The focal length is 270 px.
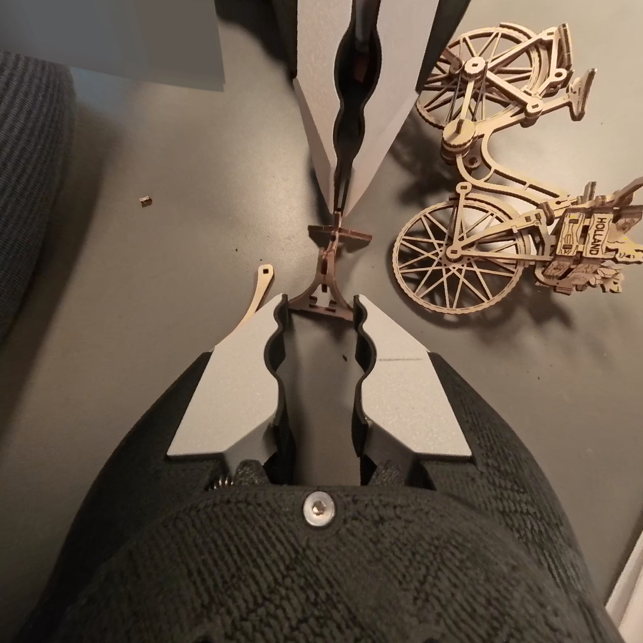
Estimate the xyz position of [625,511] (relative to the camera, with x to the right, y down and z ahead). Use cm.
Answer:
(13.5, 8.5, 12.0)

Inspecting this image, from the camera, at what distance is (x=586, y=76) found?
140mm

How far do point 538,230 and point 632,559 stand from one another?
0.491ft

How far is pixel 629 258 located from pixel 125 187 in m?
0.284

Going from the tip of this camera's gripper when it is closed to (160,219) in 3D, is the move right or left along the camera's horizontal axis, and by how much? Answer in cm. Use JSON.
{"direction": "left", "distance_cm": 10.6}

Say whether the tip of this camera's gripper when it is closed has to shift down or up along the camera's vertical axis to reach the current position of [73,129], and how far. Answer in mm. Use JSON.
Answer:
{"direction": "up", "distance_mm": 127}

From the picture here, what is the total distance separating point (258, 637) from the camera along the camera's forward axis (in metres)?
0.037

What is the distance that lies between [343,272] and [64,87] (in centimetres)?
22.2

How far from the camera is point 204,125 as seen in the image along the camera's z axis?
20.1cm

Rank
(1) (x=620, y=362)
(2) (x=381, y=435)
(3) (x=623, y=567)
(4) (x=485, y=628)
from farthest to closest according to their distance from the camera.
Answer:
1. (1) (x=620, y=362)
2. (3) (x=623, y=567)
3. (2) (x=381, y=435)
4. (4) (x=485, y=628)

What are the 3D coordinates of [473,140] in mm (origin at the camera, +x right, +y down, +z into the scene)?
(85, -101, 151)

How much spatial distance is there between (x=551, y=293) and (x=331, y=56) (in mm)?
167

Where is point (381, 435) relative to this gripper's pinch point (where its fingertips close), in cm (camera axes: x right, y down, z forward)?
(1.5, 4.2, -8.5)

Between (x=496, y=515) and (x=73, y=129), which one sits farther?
(x=73, y=129)

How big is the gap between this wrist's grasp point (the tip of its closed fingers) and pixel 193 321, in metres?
0.075

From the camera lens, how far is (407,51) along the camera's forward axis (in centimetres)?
12.2

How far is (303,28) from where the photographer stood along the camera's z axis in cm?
12.3

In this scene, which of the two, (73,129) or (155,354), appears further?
(73,129)

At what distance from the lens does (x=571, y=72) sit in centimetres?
14.4

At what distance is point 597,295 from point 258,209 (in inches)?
8.10

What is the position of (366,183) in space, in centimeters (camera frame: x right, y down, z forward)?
(2.5, -7.6, 14.8)

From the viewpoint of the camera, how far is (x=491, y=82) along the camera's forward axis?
0.501 feet

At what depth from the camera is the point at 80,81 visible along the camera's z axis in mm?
220

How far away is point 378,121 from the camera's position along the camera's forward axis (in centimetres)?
13.2

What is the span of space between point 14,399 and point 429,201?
26.6cm

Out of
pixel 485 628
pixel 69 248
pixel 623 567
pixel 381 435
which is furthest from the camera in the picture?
pixel 69 248

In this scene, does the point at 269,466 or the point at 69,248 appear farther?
the point at 69,248
